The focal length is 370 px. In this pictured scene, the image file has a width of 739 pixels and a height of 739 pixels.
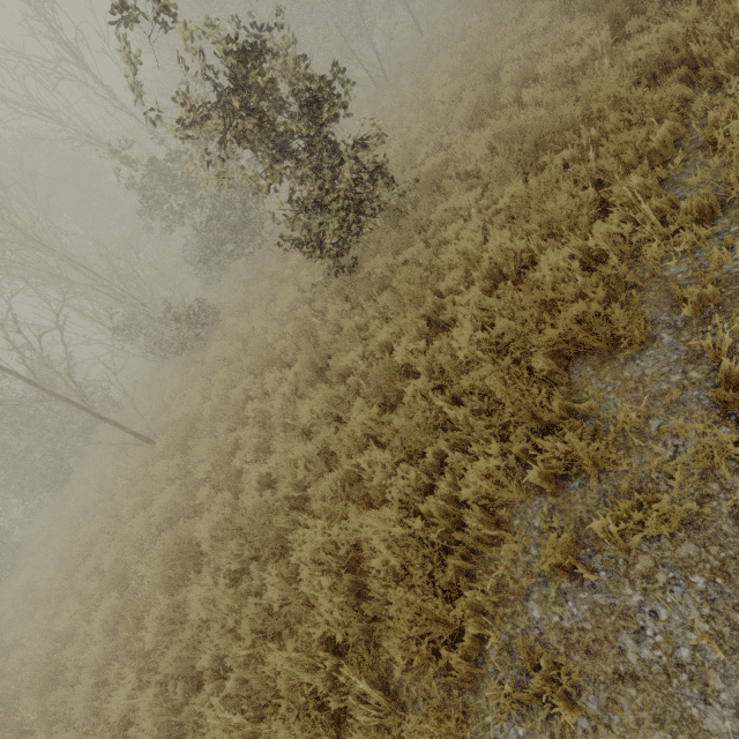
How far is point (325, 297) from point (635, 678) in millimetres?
7704

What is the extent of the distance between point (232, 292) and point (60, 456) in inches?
428

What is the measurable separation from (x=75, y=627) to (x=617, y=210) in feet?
39.4

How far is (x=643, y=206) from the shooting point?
141 inches

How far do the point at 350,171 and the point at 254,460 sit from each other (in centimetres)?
529

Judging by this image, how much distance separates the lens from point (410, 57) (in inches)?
723

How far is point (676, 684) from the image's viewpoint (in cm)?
204

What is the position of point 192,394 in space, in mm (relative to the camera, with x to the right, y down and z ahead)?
(-5363, 751, 11180)

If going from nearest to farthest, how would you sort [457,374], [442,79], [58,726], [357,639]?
1. [357,639]
2. [457,374]
3. [58,726]
4. [442,79]

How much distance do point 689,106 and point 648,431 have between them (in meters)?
4.49

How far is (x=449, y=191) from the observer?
712 cm

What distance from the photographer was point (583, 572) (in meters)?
2.46

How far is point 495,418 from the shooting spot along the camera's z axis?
354 cm

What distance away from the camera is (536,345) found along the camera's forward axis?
377 cm

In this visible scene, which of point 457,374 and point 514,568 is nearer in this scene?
point 514,568

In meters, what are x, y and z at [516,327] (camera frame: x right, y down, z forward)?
(1.56, -0.45, 3.93)

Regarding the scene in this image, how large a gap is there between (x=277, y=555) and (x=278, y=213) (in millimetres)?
18577

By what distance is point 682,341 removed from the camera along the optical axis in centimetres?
299

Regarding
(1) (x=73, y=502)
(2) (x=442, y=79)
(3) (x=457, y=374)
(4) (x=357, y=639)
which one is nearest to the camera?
(4) (x=357, y=639)

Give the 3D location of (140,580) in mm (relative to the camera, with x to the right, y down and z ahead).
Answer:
(-4362, 4010, 7031)

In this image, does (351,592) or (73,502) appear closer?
(351,592)

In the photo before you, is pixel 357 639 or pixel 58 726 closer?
pixel 357 639
